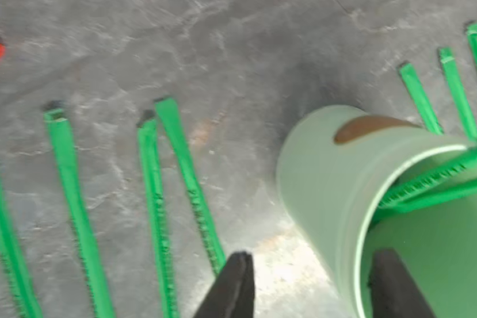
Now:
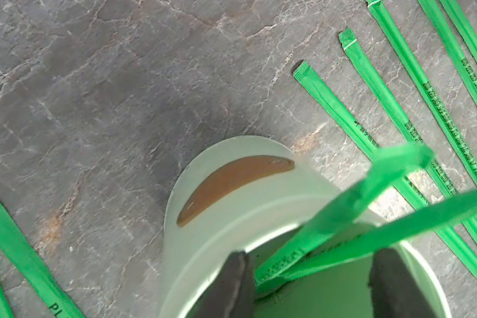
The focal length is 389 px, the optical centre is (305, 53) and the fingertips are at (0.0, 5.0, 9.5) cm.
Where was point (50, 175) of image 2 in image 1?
[211, 91]
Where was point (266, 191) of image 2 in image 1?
[420, 131]
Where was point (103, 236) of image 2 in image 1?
[235, 150]
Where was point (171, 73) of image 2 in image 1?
[311, 41]
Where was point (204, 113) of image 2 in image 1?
[327, 79]
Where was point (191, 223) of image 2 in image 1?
[355, 142]
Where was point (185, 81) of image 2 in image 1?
[320, 50]
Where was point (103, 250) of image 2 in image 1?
[232, 161]
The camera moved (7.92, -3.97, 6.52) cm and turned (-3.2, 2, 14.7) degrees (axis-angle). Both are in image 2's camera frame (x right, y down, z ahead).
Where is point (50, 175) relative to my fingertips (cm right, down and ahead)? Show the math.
Same point in image 1: (211, 91)
Lens distortion: small
Corrected for the turn = (211, 91) rotated by (3.2, -2, -14.7) degrees = (207, 94)
Parallax in x = 207 - 50 = 157 px
Pixels from centre = 207 - 305 = -98 px
Depth = (focal length × move right - pixels from centre × move ahead) / parallax = (389 × 7.92 - (-98) × 6.52) / 157 = (3080.88 - (-638.96)) / 157 = 3719.84 / 157 = 23.7 cm
Right of the camera ≈ -15.6 cm
Down from the camera ≈ 7.0 cm
Offset = (right, down, depth) - fingertips = (-15.6, 7.0, 23.7) - (0.0, 5.0, 9.5) = (-15.6, 2.0, 14.2) cm
Would the fingertips close on that exact spot? no
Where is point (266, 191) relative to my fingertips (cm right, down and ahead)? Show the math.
Same point in image 1: (420, 131)
Lens distortion: small
Corrected for the turn = (420, 131) rotated by (3.2, -2, -14.7) degrees = (418, 79)
Parallax in x = 418 - 266 = 152 px
Pixels from centre = 418 - 305 = 113 px
Depth = (focal length × move right - pixels from centre × move ahead) / parallax = (389 × 7.92 - 113 × 6.52) / 152 = (3080.88 - 736.76) / 152 = 2344.12 / 152 = 15.4 cm
Right of the camera ≈ -1.6 cm
Down from the camera ≈ 5.2 cm
Offset = (right, down, depth) - fingertips = (-1.6, 5.2, 15.4) - (0.0, 5.0, 9.5) = (-1.6, 0.2, 5.9) cm
Would the fingertips close on that exact spot? no
